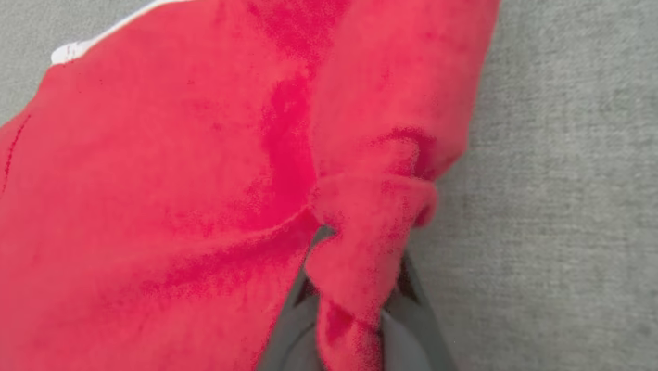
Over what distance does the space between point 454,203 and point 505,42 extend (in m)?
0.043

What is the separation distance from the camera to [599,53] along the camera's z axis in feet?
0.334

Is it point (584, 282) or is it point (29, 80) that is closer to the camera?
point (584, 282)

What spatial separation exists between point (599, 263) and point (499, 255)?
0.020 meters

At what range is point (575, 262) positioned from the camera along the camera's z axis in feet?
0.307

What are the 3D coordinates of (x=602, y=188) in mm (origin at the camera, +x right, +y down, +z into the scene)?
(58, 1, 94)

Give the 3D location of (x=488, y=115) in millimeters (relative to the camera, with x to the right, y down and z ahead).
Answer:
(39, -17, 111)

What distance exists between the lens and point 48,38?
255 millimetres

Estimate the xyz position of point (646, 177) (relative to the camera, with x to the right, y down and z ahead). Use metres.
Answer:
(0.065, -0.002, 0.090)

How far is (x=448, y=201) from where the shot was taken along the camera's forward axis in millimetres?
111

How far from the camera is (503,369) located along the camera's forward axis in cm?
9.6

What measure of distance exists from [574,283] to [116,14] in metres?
0.225

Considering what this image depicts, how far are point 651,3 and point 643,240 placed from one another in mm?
54

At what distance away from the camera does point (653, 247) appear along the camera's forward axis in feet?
0.285

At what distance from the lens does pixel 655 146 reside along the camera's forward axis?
91 mm

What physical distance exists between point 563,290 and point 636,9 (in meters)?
0.066

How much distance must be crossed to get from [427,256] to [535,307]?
2.7cm

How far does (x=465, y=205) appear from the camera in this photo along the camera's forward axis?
0.355ft

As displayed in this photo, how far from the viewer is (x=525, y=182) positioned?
10.3cm

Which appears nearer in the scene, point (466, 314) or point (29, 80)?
point (466, 314)
